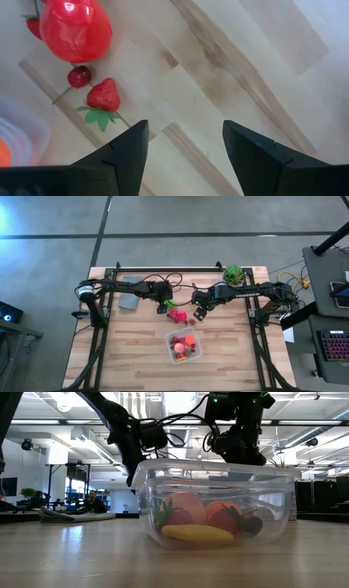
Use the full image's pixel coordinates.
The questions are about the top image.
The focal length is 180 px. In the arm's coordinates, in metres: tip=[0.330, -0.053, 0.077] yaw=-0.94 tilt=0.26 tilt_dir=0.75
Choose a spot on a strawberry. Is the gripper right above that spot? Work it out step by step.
Strawberry: at (104, 94)
Spot straight below the gripper: (186, 106)
Gap right in the image: about -0.078 m
Gap up in the image: about 0.015 m
Image right, in the arm's axes = (cos(yaw), sin(yaw)) = (cos(-0.94), sin(-0.94)) = (0.590, -0.808)
Image up, in the arm's axes = (-sin(yaw), cos(yaw)) = (0.808, 0.590)
Move = gap right * image right + gap up * image up = -0.078 * (0.590, -0.808) + 0.015 * (0.808, 0.590) = (-0.034, 0.072) m
Target = tip + move = (0.330, -0.053) + (-0.034, 0.072) = (0.296, 0.019) m
Length of the move = sqrt((-0.034)^2 + 0.072^2) = 0.080 m
Lined up (within 0.02 m)? 0.080 >= 0.02, so no
